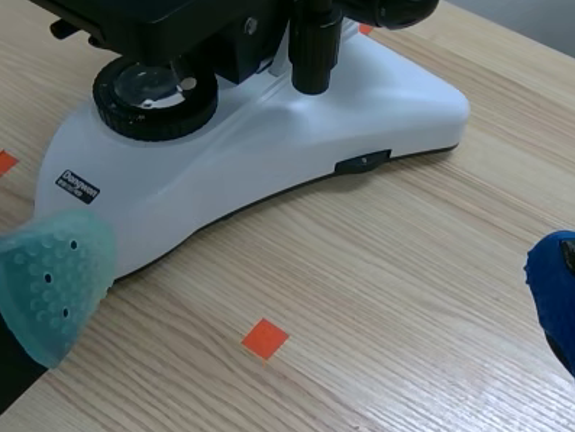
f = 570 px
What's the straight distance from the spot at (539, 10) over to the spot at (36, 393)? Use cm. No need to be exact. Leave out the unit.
143
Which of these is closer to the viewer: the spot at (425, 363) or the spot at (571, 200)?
spot at (425, 363)
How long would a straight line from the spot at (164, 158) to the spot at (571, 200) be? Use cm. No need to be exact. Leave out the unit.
29
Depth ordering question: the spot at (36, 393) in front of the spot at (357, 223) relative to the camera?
yes
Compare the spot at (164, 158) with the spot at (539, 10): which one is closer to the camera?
spot at (164, 158)
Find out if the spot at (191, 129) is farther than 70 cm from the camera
no
